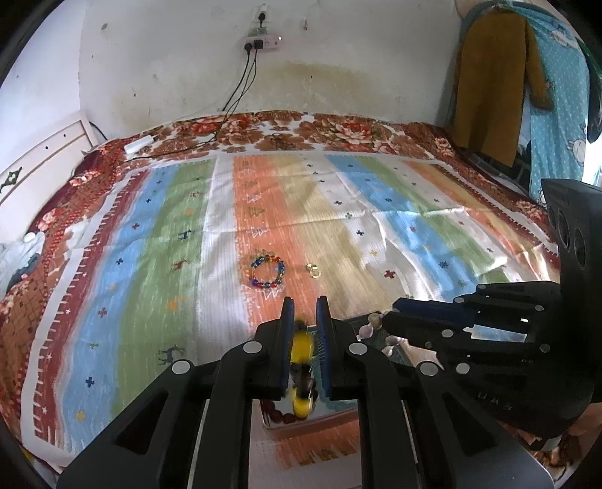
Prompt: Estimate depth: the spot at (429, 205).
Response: 57.4 cm

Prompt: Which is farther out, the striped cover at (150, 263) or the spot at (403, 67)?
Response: the spot at (403, 67)

